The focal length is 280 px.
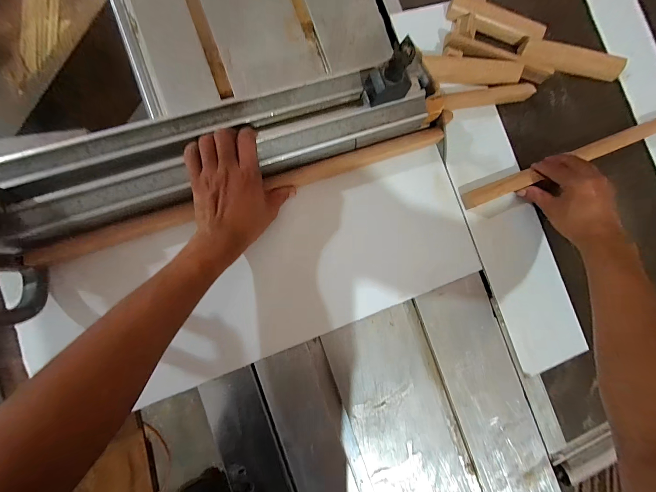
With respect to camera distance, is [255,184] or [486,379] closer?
[255,184]

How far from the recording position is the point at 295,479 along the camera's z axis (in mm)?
368

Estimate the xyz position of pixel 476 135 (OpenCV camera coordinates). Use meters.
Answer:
(0.233, -0.175, 0.439)

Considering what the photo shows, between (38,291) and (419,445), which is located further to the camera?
(419,445)

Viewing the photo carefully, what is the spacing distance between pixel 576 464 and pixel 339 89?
2.245 ft

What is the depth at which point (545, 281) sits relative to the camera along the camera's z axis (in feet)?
1.453

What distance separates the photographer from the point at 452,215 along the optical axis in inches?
16.61

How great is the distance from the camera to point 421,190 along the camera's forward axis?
410mm

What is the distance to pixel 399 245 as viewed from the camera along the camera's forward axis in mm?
402

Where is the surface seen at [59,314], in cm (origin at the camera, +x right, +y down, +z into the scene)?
(-34.1, 8.7, 35.3)

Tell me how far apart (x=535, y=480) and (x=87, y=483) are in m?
0.630

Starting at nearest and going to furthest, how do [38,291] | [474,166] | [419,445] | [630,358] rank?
[630,358]
[38,291]
[419,445]
[474,166]

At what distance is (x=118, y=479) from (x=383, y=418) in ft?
1.229

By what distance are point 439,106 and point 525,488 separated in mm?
563

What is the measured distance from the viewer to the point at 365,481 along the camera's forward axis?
390 mm

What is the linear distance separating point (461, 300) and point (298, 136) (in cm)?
33.1

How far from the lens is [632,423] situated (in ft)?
0.841

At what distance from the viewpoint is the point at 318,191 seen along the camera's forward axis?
39.4cm

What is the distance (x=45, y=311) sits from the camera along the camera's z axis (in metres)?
0.343

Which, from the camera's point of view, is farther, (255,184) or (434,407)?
(434,407)

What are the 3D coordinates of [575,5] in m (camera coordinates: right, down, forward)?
(0.438, -0.424, 0.491)

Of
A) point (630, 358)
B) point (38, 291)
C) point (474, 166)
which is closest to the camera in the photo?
point (630, 358)

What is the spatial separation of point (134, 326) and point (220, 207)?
14.3 centimetres
